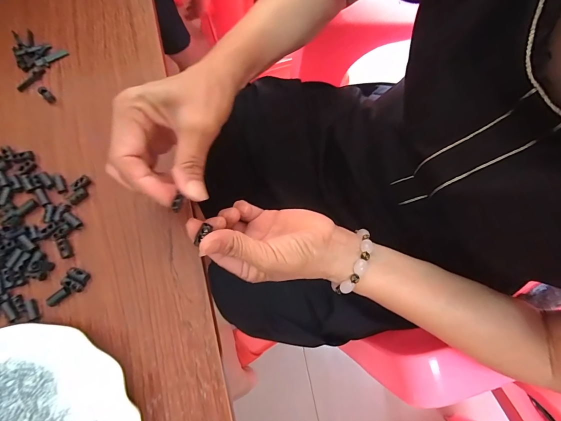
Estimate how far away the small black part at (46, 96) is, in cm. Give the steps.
Opposite edges: (39, 87), (54, 102)
Real span: about 2.4 cm
Apparent span = sqrt((54 - 39)^2 + (102 - 87)^2) = 21 px
Focal length: about 300 px
Distance from the camera = focal length * real span / apparent span = 300 * 2.4 / 21 = 34.3 cm
